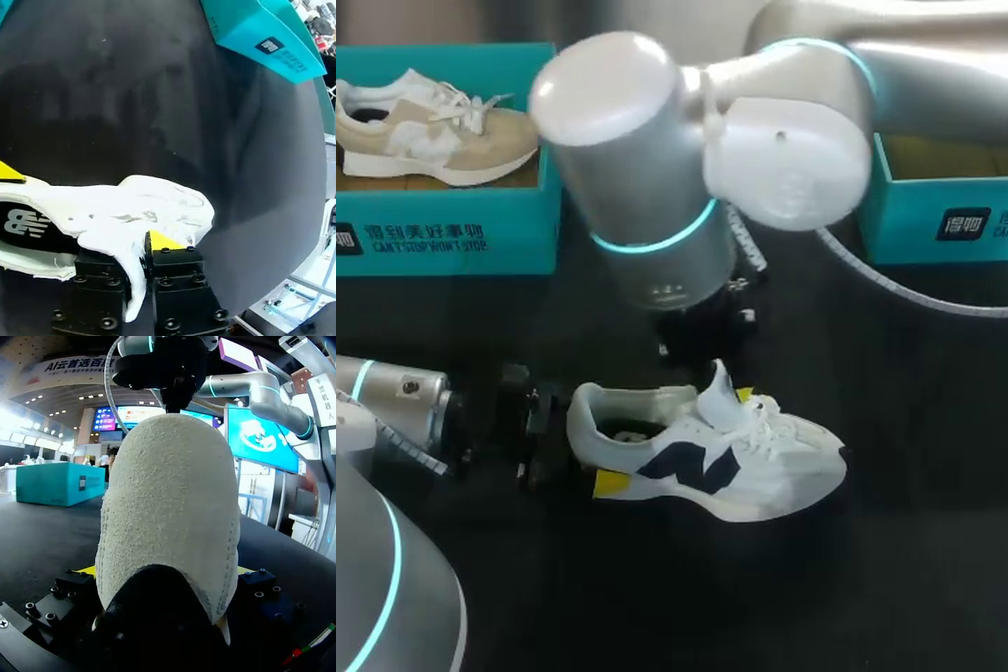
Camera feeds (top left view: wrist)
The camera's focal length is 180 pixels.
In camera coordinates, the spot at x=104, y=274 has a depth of 0.072 m.
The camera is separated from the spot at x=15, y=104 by 0.159 m.
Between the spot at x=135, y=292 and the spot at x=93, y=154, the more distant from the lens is the spot at x=93, y=154.
